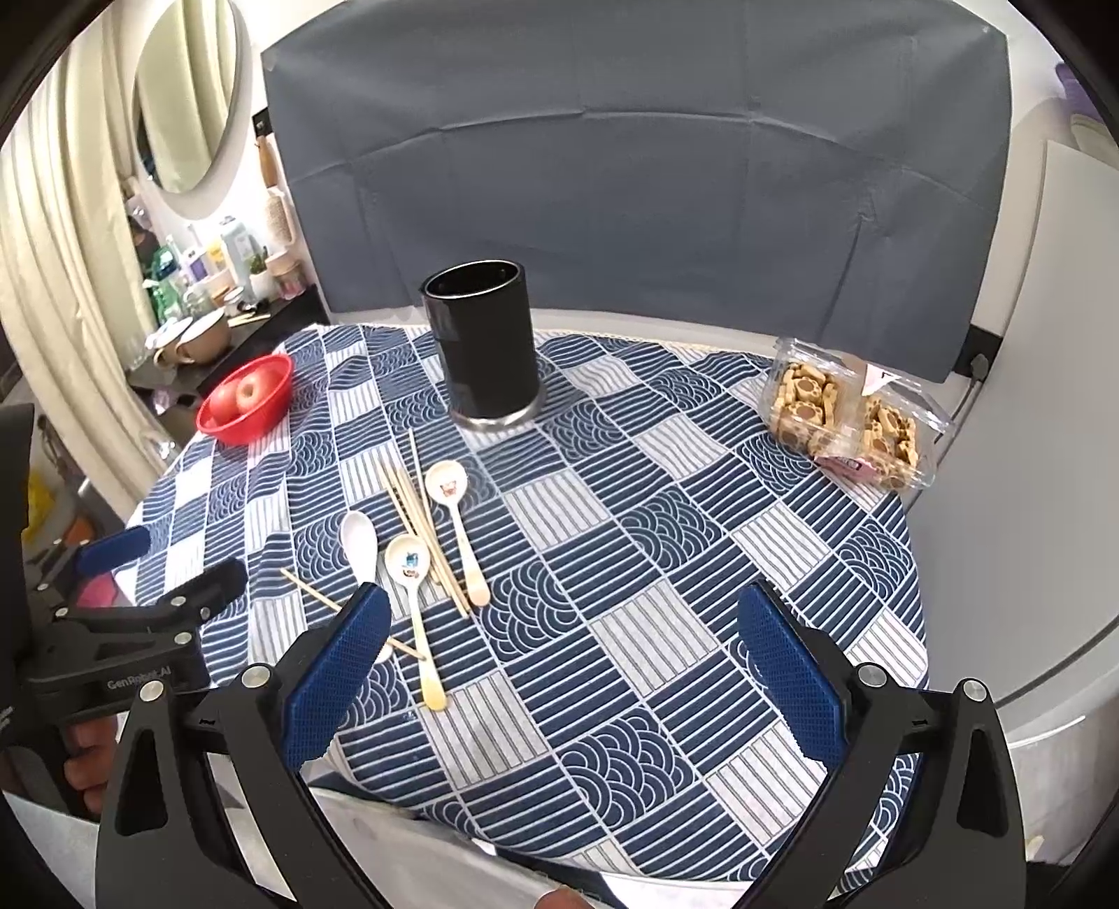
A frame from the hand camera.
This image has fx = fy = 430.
Tell me the width of the black cylindrical utensil holder in the real world. Measure in cm. A rough figure will do. Leave out the unit.
=> 10
Which is farther away in this picture, the red bowl or the blue-and-white patchwork-patterned cloth?
=> red bowl
Depth to the black cylindrical utensil holder, please. Measure in cm. A rough figure will do. Leave out the unit.
=> 38
